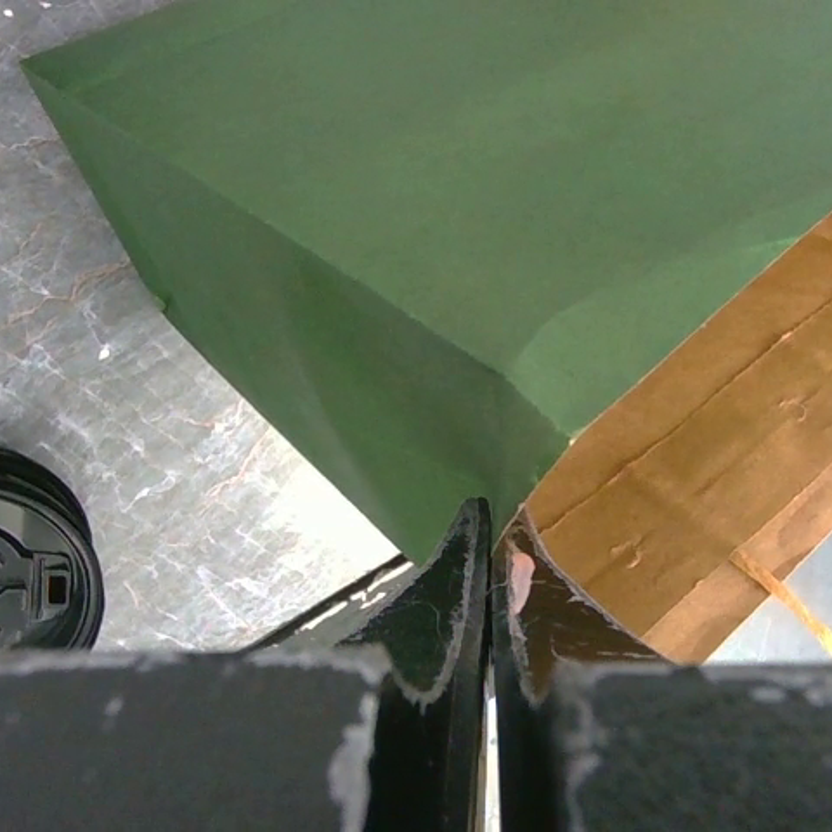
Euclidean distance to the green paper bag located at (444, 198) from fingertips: 63mm.
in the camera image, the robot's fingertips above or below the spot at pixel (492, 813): Above.
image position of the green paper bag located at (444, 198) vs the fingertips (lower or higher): Higher.
